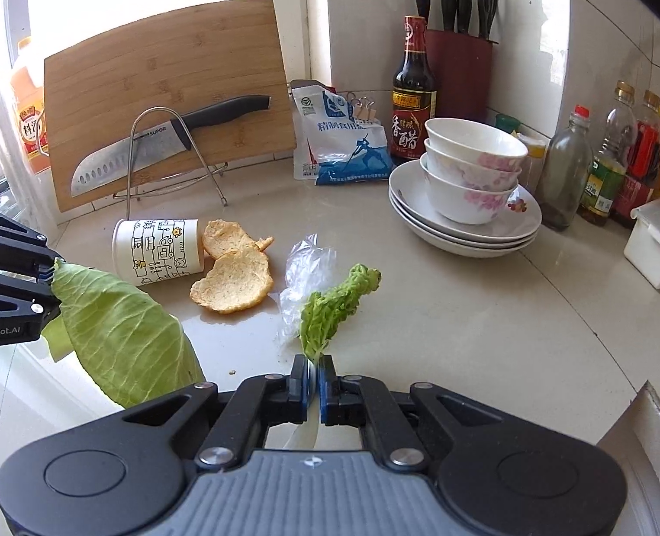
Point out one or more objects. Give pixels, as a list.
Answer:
- crinkled napa cabbage leaf [337,302]

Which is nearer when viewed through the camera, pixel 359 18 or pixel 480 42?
pixel 480 42

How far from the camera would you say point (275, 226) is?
37.1 centimetres

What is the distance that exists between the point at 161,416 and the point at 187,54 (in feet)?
1.48

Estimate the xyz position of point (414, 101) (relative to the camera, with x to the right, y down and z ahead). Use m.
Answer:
(0.125, -0.243, 0.413)

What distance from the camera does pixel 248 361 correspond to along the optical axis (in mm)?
235

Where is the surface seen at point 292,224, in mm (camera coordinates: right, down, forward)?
(-44, -51, 374)

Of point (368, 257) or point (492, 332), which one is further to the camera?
point (368, 257)

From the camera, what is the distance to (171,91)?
13.61 inches

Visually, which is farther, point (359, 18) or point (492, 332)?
point (359, 18)

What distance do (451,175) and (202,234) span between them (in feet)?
0.85

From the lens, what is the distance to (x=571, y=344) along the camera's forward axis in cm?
23.3

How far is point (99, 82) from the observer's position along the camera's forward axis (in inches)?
11.93

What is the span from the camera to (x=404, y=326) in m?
0.26

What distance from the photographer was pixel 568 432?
0.568 ft

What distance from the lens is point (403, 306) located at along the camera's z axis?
275mm

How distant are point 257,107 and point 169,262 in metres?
0.23

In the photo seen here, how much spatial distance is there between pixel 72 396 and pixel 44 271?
138mm
